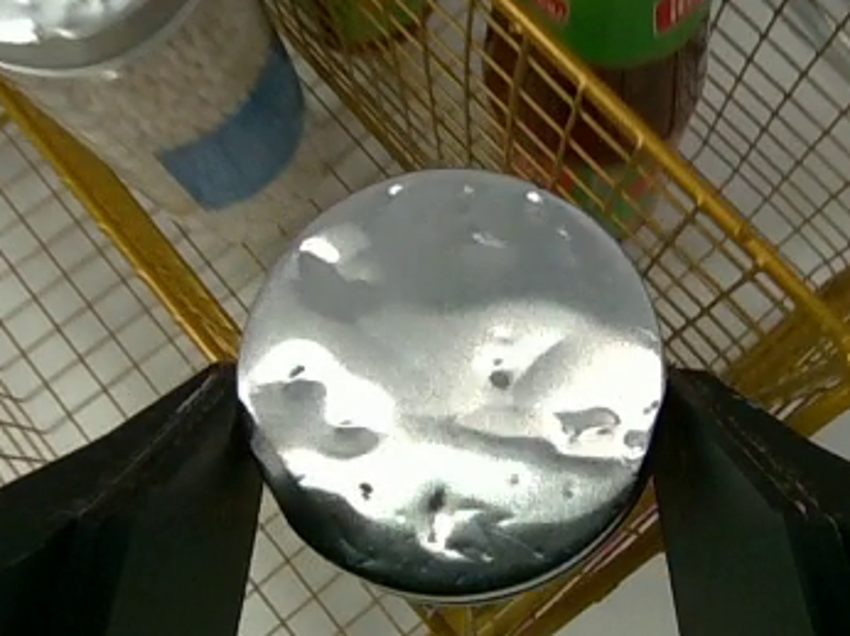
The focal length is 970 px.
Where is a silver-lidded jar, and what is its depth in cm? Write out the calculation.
Location: (450, 374)
Opposite edges: (387, 182), (522, 588)
Size in the image = √((522 - 387)² + (588 - 182)²) = 428 px
True size ≈ 5.6 cm
Distance = focal length · true size / size in the image = 970 · 5.6 / 428 = 12.7 cm
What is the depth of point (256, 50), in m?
0.22
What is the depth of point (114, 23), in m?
0.17
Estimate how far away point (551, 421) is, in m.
0.12
